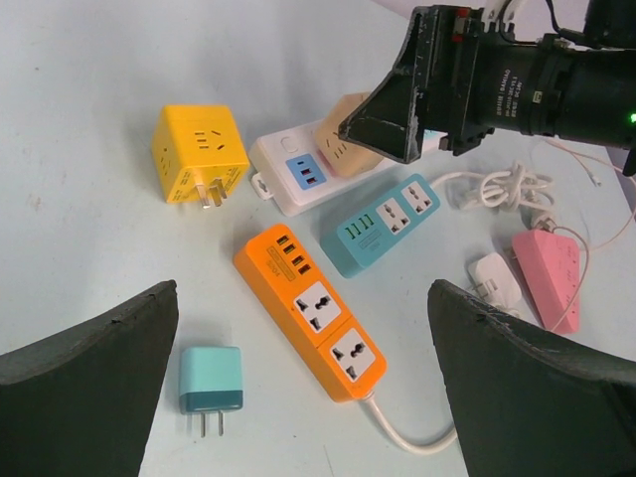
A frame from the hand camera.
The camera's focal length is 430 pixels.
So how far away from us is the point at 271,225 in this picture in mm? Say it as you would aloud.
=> Four hundred seven millimetres.
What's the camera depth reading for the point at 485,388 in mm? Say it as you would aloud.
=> One hundred three millimetres.
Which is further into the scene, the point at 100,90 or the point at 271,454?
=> The point at 100,90.
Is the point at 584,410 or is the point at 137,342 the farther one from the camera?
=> The point at 137,342.
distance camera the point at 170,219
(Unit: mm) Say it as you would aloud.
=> Three hundred fifty-eight millimetres.
